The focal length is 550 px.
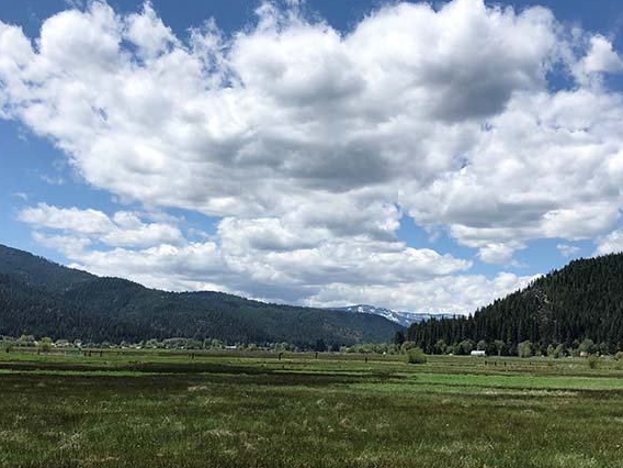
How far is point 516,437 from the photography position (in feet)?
81.5

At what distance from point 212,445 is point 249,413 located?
10.7 meters

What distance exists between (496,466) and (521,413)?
744 inches

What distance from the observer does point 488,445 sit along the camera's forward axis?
22.3 m

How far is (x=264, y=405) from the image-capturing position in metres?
36.0

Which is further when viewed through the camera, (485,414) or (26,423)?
(485,414)

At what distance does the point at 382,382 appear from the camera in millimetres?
65318

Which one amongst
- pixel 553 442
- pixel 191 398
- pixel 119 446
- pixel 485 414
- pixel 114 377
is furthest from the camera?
pixel 114 377

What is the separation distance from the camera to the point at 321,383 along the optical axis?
6165 cm

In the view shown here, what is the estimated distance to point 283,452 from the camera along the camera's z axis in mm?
19804

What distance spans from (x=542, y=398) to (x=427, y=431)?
27.8 meters

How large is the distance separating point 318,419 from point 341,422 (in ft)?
5.50

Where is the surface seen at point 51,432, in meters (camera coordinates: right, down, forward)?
(-11.28, 8.61, 23.01)

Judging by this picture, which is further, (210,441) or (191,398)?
(191,398)

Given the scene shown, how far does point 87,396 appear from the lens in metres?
40.4

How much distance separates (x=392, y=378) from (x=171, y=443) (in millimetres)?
58309

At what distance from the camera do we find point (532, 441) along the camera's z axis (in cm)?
2409

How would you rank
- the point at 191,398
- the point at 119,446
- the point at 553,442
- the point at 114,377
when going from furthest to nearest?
the point at 114,377 → the point at 191,398 → the point at 553,442 → the point at 119,446

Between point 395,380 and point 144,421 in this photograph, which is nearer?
point 144,421

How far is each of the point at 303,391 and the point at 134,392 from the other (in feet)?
48.8

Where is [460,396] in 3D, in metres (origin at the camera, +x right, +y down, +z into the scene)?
(13.08, 14.39, 48.29)

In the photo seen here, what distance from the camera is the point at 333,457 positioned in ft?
61.8

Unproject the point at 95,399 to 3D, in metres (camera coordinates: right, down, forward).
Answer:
(-15.42, 11.88, 38.21)
